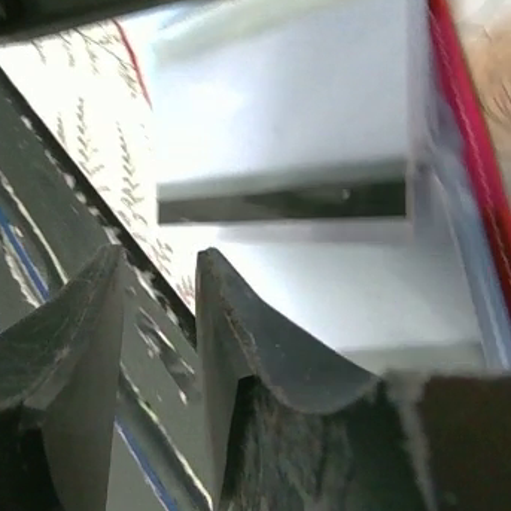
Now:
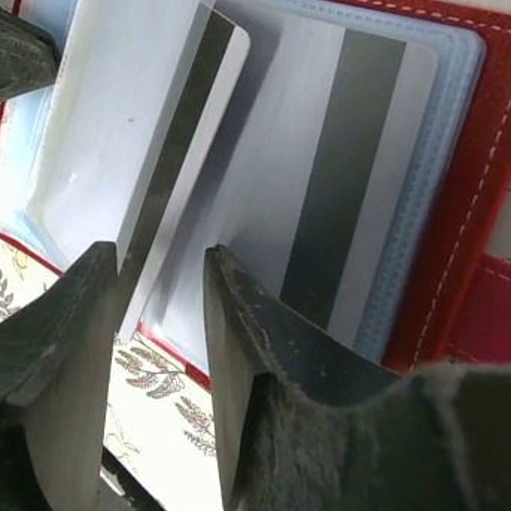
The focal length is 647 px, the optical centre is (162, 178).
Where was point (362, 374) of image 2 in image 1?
on the gripper
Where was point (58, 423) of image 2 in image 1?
on the gripper
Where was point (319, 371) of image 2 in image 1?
on the gripper
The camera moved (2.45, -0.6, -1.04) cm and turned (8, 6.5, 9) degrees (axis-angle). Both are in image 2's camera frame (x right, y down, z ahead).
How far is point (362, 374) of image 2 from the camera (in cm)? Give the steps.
Same point in image 1: it moves with the camera, so can't triangulate
Depth by eye: about 7.5 cm
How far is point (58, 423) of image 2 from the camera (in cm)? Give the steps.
Same point in image 1: it moves with the camera, so can't triangulate
Depth by eye: about 7.0 cm
